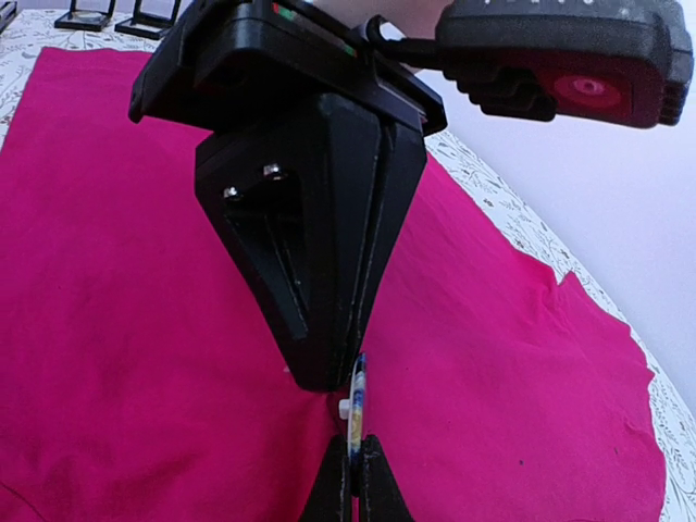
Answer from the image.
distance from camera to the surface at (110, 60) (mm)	294
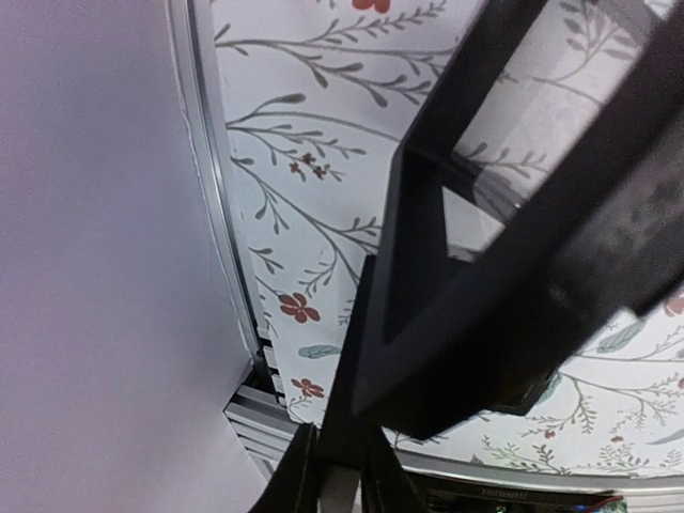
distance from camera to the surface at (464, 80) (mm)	70
